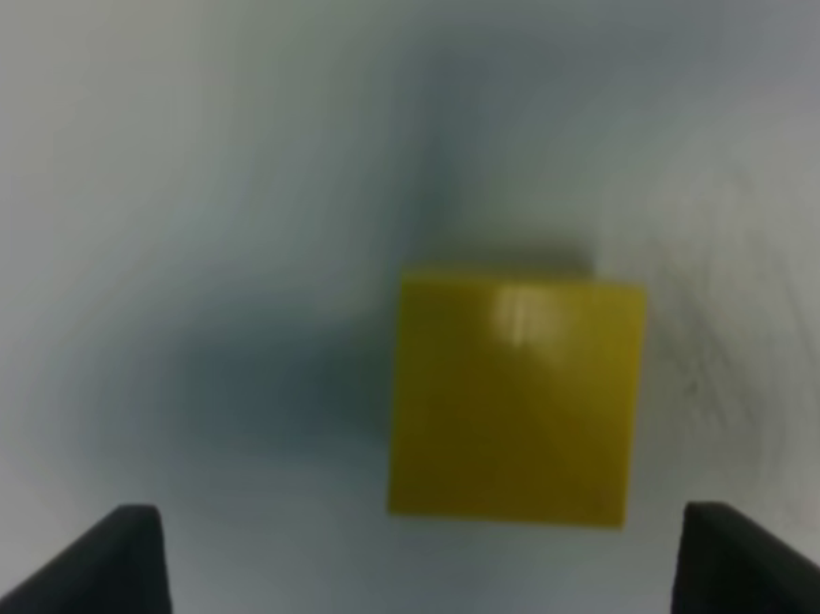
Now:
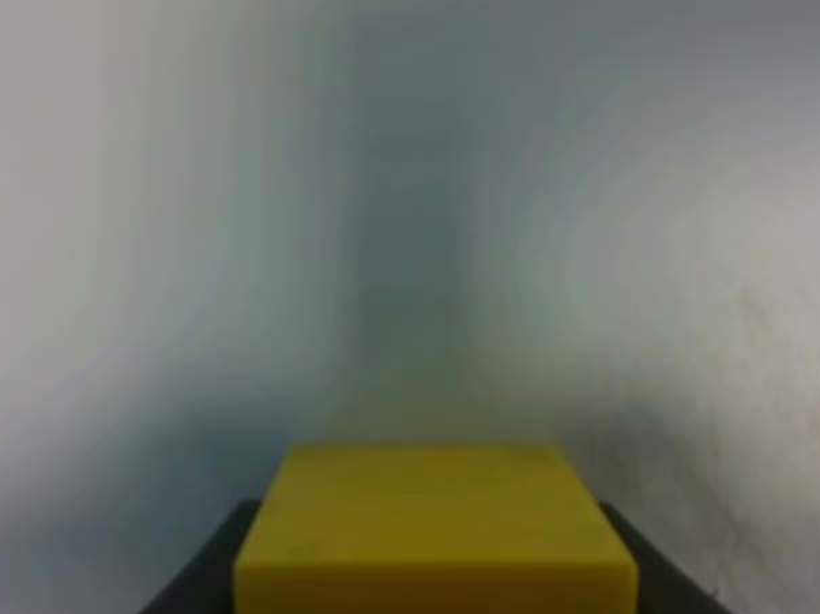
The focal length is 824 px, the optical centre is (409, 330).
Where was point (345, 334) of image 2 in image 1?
[452, 172]
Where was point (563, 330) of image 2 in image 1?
[612, 183]
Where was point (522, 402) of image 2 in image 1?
[576, 236]
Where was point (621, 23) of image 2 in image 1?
out of view
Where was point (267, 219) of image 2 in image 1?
[405, 81]
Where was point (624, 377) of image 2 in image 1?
[653, 224]
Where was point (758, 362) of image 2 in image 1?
[753, 221]
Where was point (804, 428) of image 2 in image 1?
[783, 274]
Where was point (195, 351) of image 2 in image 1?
[343, 175]
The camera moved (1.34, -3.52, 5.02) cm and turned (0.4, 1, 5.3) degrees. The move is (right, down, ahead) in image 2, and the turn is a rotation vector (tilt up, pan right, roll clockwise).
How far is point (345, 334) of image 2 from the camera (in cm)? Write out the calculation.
In image 1: (452, 172)
Lens distortion: small
Corrected for the turn = (452, 172) rotated by (-0.4, -1, -5.3) degrees = (423, 175)
Shift in y = 175 - 334 = -159 px
Pixels from centre = 175 - 330 = -155 px
Depth = (focal length * move down - pixels from centre * move ahead) / shift = (824 * (-3.52) - (-155) * 5.02) / (-159) = (-2900.48 - (-778.1)) / (-159) = -2122.38 / (-159) = 13.3 cm
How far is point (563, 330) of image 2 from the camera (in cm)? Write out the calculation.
In image 1: (612, 183)
Lens distortion: small
Corrected for the turn = (612, 183) rotated by (-0.4, -1, -5.3) degrees = (583, 172)
Shift in y = 172 - 330 = -158 px
Pixels from centre = 172 - 330 = -158 px
Depth = (focal length * move down - pixels from centre * move ahead) / shift = (824 * (-3.52) - (-158) * 5.02) / (-158) = (-2900.48 - (-793.16)) / (-158) = -2107.32 / (-158) = 13.3 cm
